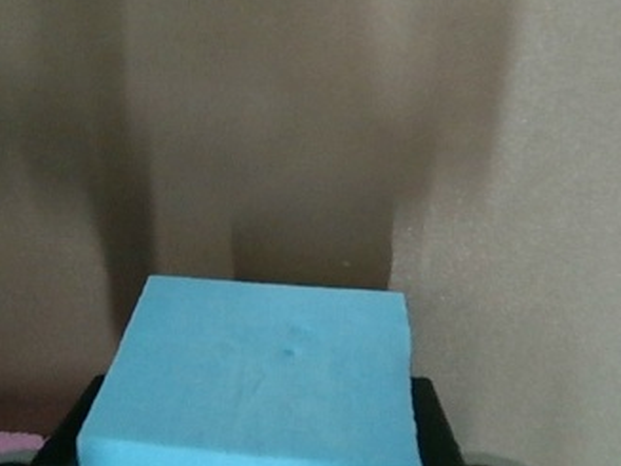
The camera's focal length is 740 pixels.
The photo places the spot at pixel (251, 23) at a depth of 0.160 m.
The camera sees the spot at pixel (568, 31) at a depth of 0.157 m.
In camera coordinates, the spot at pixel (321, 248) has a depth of 0.186 m.
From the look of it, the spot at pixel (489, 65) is 0.161 m from the camera.
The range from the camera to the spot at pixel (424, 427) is 0.140 m.
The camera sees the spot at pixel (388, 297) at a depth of 0.172 m.
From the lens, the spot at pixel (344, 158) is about 0.174 m away.
